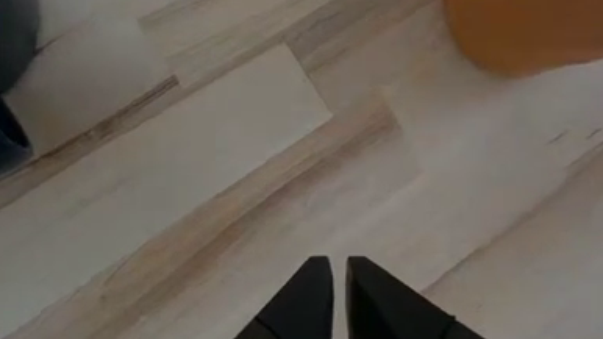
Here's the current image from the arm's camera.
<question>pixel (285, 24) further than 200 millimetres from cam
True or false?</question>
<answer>True</answer>
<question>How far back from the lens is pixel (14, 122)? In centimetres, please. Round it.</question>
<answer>Approximately 19 centimetres</answer>
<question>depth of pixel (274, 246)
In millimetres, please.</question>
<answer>Approximately 228 millimetres</answer>
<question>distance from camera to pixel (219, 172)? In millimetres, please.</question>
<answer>Approximately 226 millimetres</answer>
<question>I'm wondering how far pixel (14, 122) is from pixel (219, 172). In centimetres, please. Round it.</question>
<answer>Approximately 8 centimetres</answer>
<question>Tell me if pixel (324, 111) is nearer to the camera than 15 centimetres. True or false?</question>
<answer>False</answer>
